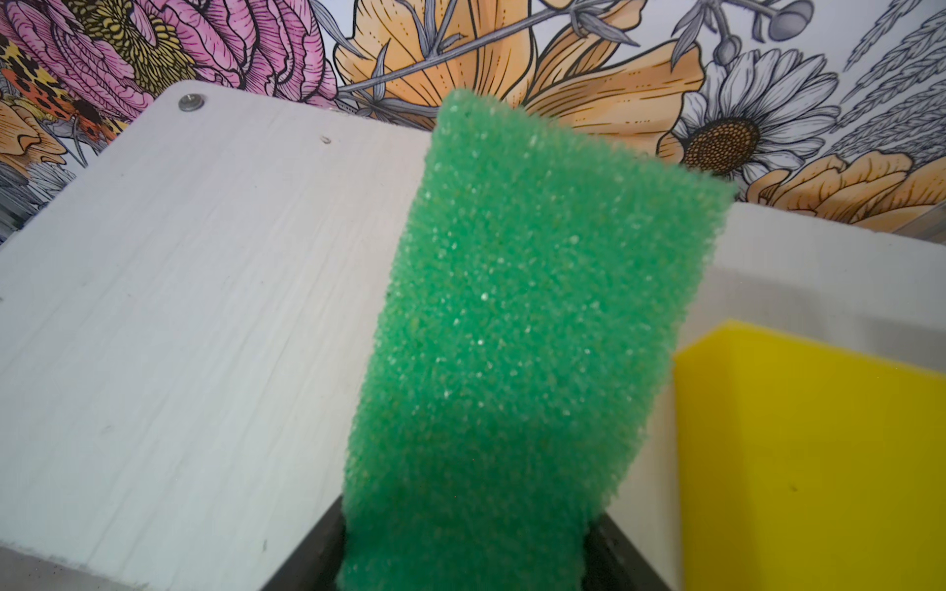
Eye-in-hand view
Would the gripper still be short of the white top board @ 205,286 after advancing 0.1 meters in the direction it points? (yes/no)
no

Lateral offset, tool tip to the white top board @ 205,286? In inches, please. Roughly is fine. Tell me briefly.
Measured left/right from the fingertips, the white top board @ 205,286 sits 4 inches left.

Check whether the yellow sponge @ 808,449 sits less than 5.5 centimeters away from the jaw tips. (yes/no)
no

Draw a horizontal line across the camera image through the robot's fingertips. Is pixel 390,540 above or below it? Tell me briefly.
Pixel 390,540 appears below the robot's fingertips in the camera image.

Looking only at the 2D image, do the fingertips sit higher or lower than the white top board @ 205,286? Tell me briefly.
In the 2D image, the fingertips appear lower than the white top board @ 205,286.

